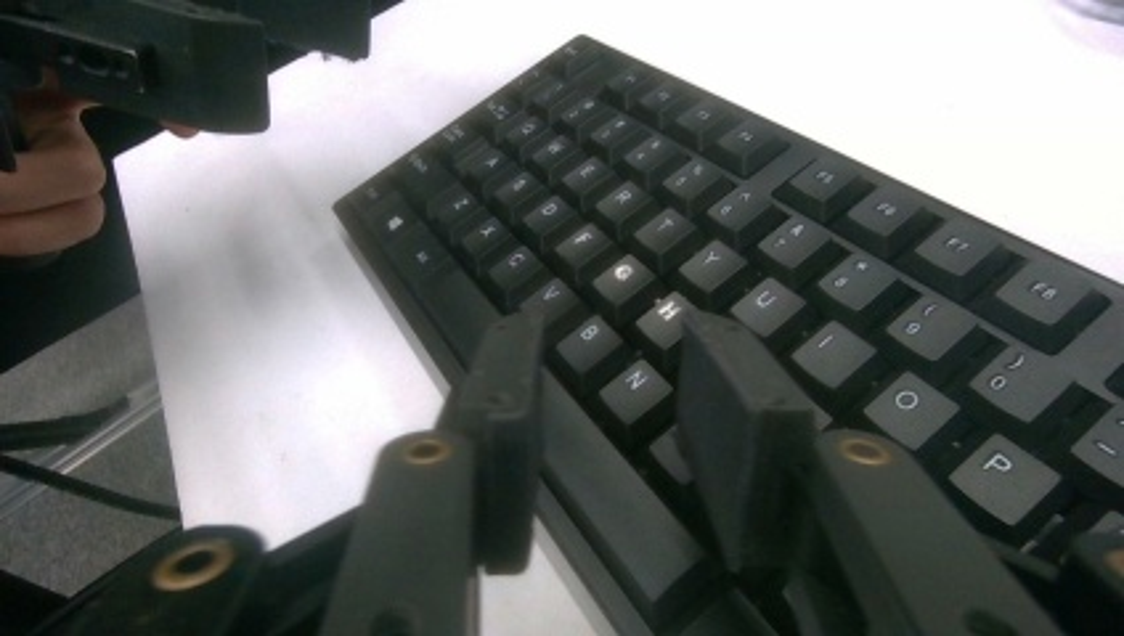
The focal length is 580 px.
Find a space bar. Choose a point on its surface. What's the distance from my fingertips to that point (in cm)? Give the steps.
Where the fingertips would meet: pixel (606, 351), depth ≈ 11.2 cm
Space bar: pixel (658, 563), depth ≈ 11.4 cm
Ahead = object depth - fingertip depth = 11.4 - 11.2 = 0.2 cm
Right of the fingertips ≈ 1.1 cm
Down from the fingertips ≈ 4.2 cm
Total distance = sqrt(ahead^2 + right^2 + down^2) = sqrt(0.2^2 + 1.1^2 + 4.2^2) = 4.3 cm
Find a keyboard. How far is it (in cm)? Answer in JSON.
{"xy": [611, 205], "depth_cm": 17.5}
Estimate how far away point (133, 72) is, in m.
0.110
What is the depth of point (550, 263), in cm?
17.5
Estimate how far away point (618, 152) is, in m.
0.190
